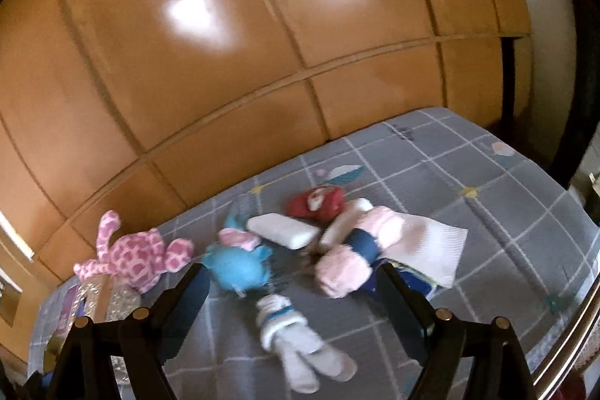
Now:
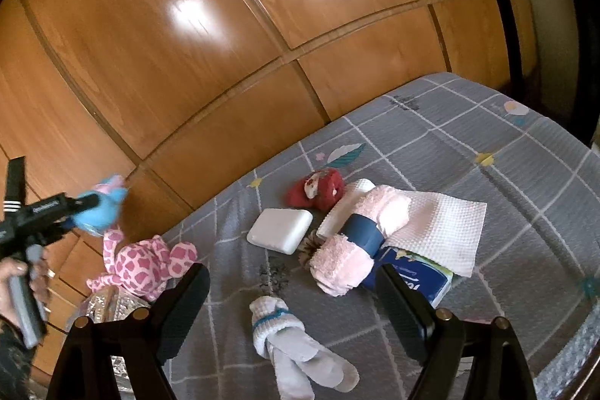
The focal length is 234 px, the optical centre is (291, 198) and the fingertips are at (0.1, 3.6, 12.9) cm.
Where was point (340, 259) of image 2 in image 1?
[344, 265]
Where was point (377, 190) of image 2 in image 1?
[377, 210]
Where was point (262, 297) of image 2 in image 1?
[270, 295]
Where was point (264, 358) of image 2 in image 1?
[267, 351]
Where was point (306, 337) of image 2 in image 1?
[311, 332]
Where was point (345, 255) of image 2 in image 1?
[348, 262]
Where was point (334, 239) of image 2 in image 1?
[339, 248]
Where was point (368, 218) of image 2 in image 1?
[368, 233]
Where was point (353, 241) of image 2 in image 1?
[356, 251]
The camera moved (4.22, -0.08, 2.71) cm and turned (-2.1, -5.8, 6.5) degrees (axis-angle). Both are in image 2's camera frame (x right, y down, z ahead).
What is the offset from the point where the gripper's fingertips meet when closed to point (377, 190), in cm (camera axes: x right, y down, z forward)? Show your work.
Same point in image 1: (377, 210)
Lens distortion: small
With the camera's turn undone = (377, 210) rotated by (2.1, 5.8, -6.5) degrees = (405, 190)
Parallax in x = 405 - 377 = 28 px
Pixels from centre = 405 - 291 = 114 px
Depth = (focal length * move right - pixels from centre * move ahead) / parallax = (234 * 4.22 - 114 * 2.71) / 28 = (987.48 - 308.94) / 28 = 678.54 / 28 = 24.2 cm
Right of the camera ≈ 9.4 cm
Down from the camera ≈ -0.8 cm
Offset = (right, down, depth) - fingertips = (9.4, -0.8, 24.2) - (0.1, 3.6, 12.9) = (9.3, -4.4, 11.3) cm
Would closing now pinch that exact spot? no
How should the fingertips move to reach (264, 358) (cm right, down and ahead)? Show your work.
Same point in image 1: (267, 351)
Lens distortion: too large to triangulate
Estimated depth ≈ 19.1 cm
Right of the camera ≈ -2.6 cm
Down from the camera ≈ 15.8 cm
Offset = (right, down, depth) - fingertips = (-2.6, 15.8, 19.1) - (0.1, 3.6, 12.9) = (-2.7, 12.2, 6.2) cm
Would closing now pinch that exact spot? no
